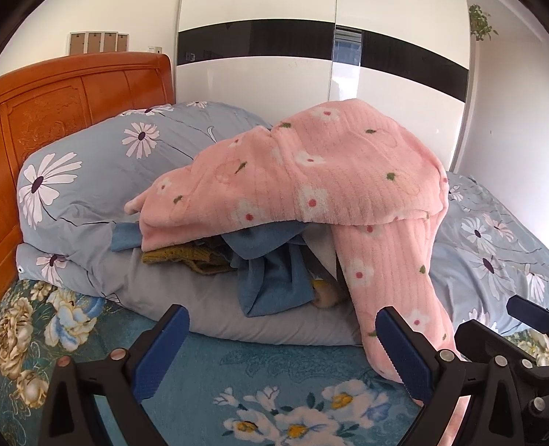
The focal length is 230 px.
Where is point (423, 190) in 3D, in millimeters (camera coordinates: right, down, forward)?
(190, -46, 243)

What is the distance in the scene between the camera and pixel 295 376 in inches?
10.43

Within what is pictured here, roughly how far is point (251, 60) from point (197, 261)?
1.407 metres

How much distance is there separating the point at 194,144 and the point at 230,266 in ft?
1.871

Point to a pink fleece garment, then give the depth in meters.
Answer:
[313,173], 0.234 meters

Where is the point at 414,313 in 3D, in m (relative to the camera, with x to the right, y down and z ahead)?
(0.180, 0.114, 0.232)

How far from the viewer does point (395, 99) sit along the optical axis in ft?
3.885

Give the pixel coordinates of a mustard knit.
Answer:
[181,257]

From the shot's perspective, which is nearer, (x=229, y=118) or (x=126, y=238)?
(x=126, y=238)

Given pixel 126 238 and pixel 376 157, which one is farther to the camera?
pixel 126 238

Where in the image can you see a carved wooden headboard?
[57,103]

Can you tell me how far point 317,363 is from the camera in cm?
28.1

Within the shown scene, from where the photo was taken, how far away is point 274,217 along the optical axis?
0.241 metres

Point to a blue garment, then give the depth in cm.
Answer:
(273, 275), 32.0 cm

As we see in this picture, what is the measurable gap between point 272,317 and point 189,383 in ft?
0.531

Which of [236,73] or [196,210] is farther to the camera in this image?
[236,73]

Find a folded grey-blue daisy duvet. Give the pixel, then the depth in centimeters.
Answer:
[94, 173], 42.8 centimeters

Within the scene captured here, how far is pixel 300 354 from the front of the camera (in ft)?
0.969

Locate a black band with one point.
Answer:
(301, 38)

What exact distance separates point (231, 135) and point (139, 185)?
498mm

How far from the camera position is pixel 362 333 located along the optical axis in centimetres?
24.8

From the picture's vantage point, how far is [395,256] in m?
0.247

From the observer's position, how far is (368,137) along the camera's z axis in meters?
0.277
